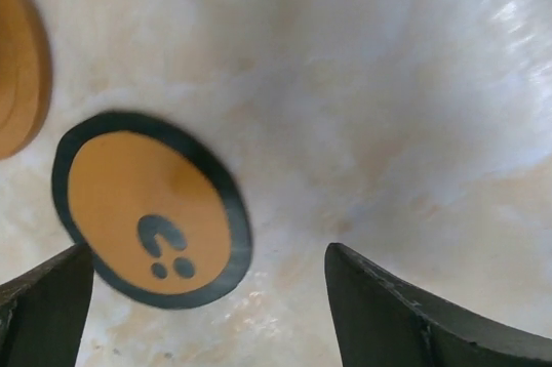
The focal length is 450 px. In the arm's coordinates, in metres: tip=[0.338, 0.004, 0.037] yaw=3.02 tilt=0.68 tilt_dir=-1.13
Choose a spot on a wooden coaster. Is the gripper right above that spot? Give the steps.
Wooden coaster: at (149, 204)
Going straight down, the gripper lands at: (233, 229)
Error right in the picture ≈ -0.036 m
Error up in the picture ≈ 0.006 m
Picture right, in the arm's axes = (cos(yaw), sin(yaw)) = (cos(3.02), sin(3.02)) = (-0.993, 0.121)
Picture up, in the arm's axes = (-sin(yaw), cos(yaw)) = (-0.121, -0.993)
Move = error right × picture right + error up × picture up = -0.036 × (-0.993, 0.121) + 0.006 × (-0.121, -0.993) = (0.035, -0.010) m
New position = tip + move = (0.338, 0.004) + (0.035, -0.010) = (0.373, -0.006) m
Distance to move = √(0.035² + (-0.010)²) = 0.036 m
Lined up (within 0.02 m)? 0.036 ≥ 0.02, so no
